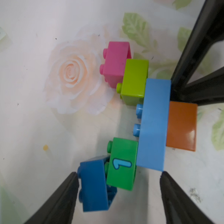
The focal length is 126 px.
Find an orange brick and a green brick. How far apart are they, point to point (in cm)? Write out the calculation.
Orange brick: at (181, 126), depth ≈ 9.1 cm
Green brick: at (122, 163), depth ≈ 9.3 cm
Difference in the image plane ≈ 5.0 cm
Depth difference = 9.3 - 9.1 = 0.2 cm
Straight-line distance = sqrt(difference in the image plane^2 + depth difference^2) = sqrt(5.0^2 + 0.2^2) = 5.0 cm
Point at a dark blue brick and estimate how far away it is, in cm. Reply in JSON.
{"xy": [94, 188], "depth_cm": 9.4}
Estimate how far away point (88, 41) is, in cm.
16.4
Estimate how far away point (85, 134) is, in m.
0.14
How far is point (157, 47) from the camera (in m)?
0.14
